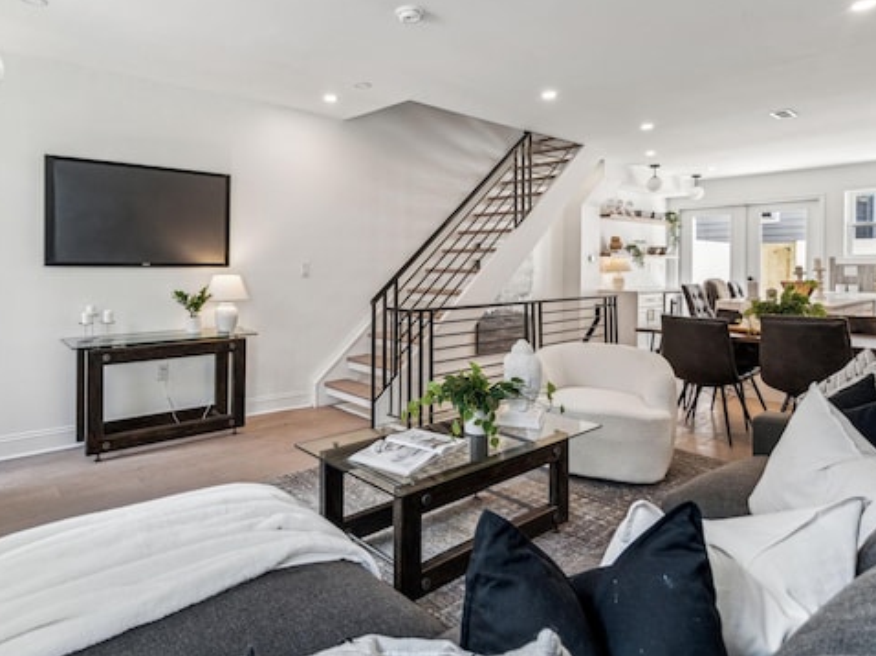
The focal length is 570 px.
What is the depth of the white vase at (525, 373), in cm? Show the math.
Edge pixels: (524, 338), (525, 398)
Actual size: about 29.1 cm
Size in pixels = sqrt((525 - 524)^2 + (398 - 338)^2) = 60 px
Depth = focal length * actual size / size in pixels = 570 * 29.1 / 60 = 276.4 cm
